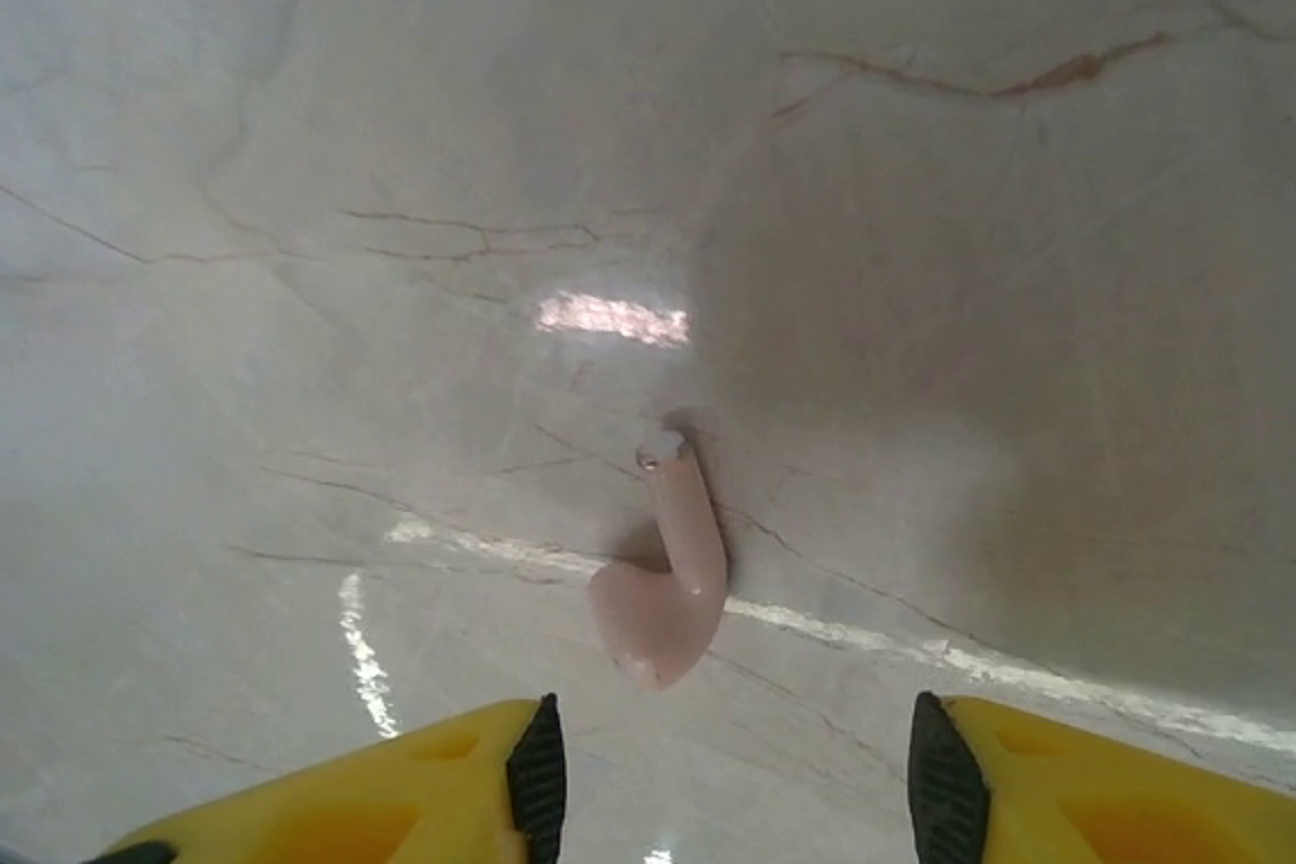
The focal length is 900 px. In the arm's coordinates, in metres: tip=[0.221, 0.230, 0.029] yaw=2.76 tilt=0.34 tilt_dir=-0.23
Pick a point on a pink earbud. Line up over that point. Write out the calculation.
Pink earbud: at (664, 600)
Going straight down, the gripper lands at: (786, 620)
Offset right in the image ≈ -0.014 m
Offset up in the image ≈ 0.004 m
Image right, in the arm's axes = (cos(yaw), sin(yaw)) = (cos(2.76), sin(2.76)) = (-0.928, 0.372)
Image up, in the arm's axes = (-sin(yaw), cos(yaw)) = (-0.372, -0.928)
Move = offset right * image right + offset up * image up = -0.014 * (-0.928, 0.372) + 0.004 * (-0.372, -0.928) = (0.012, -0.009) m
Target = tip + move = (0.221, 0.230) + (0.012, -0.009) = (0.233, 0.221) m
Distance to move = sqrt(0.012^2 + (-0.009)^2) = 0.015 m
Lined up already (within 0.02 m)? 0.015 < 0.02, so yes
